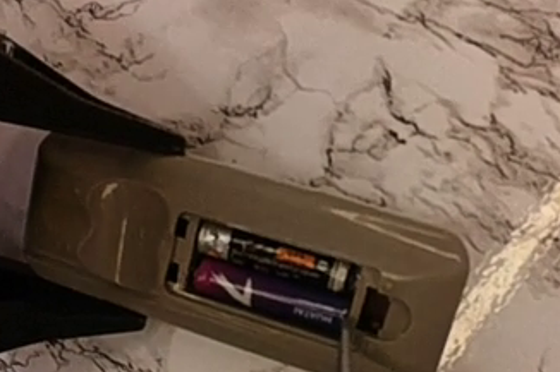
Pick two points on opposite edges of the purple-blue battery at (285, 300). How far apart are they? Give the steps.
Real size ~ 4.2 cm
Opposite edges: (193, 274), (343, 317)
Size in pixels = sqrt((343 - 193)**2 + (317 - 274)**2) = 156 px
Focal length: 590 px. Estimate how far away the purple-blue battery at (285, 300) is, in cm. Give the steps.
Depth = focal length * real size / size in pixels = 590 * 4.2 / 156 = 15.9 cm
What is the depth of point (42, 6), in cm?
22.4
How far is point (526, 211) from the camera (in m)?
0.18
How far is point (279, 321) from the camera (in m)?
0.16
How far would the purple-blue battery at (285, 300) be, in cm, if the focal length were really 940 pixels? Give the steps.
Depth = focal length * real size / size in pixels = 940 * 4.2 / 156 = 25.3 cm
